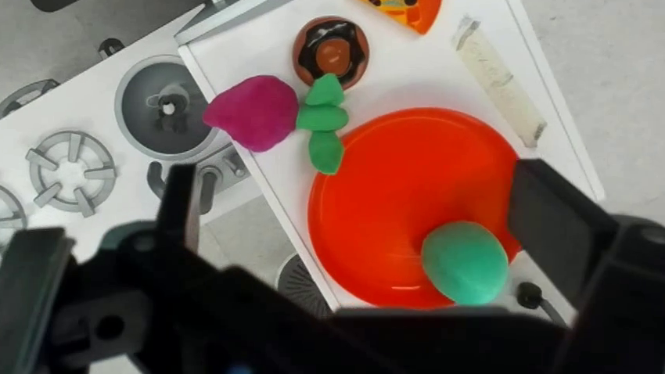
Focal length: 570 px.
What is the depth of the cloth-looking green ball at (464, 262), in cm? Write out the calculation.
True size ≈ 6.2 cm
Opposite edges: (438, 290), (493, 234)
Size in pixels = sqrt((493 - 438)^2 + (290 - 234)^2) = 78 px
Depth = focal length * true size / size in pixels = 570 * 6.2 / 78 = 45.3 cm
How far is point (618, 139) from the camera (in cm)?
131.1
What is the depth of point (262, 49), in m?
0.465
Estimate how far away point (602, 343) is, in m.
0.079
